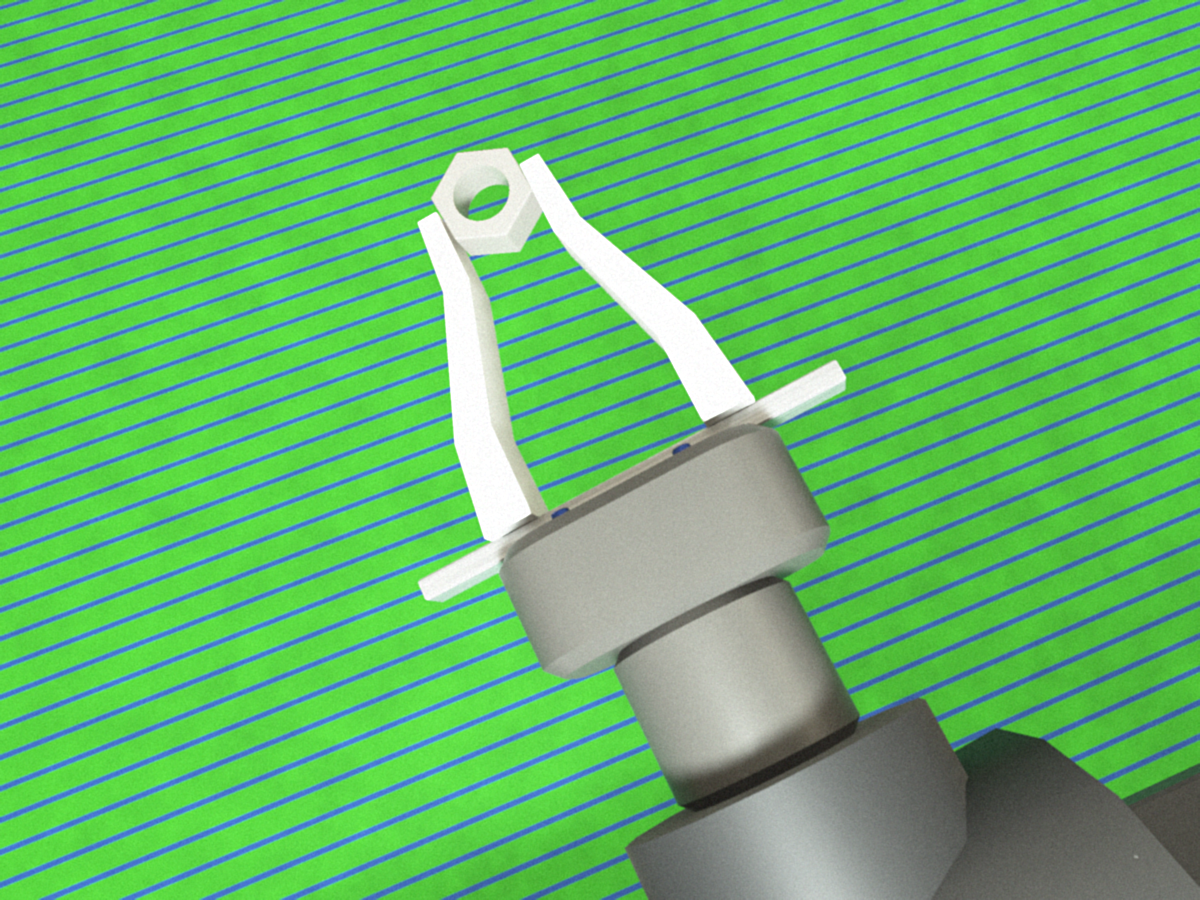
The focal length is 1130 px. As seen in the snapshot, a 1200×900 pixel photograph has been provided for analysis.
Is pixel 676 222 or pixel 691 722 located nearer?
pixel 691 722

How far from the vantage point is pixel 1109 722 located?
1.228 meters

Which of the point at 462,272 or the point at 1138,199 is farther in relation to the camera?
the point at 1138,199

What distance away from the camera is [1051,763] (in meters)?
0.254

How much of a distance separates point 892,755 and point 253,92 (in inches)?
56.85

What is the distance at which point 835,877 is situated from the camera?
233mm

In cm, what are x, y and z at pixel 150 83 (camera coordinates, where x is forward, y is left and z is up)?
(148.5, 59.0, 48.1)

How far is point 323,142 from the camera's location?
1.459m

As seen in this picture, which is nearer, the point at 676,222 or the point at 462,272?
the point at 462,272

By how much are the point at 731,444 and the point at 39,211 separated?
54.90 inches

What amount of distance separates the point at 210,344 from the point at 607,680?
0.622m

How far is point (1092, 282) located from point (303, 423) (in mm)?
981

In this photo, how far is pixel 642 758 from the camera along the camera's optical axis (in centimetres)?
120.7

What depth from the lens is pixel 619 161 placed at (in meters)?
1.456

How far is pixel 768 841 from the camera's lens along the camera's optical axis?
237 mm

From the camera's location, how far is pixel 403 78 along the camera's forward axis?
1494 mm

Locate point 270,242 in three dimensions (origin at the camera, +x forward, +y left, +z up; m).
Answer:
(1.408, 0.410, 0.258)
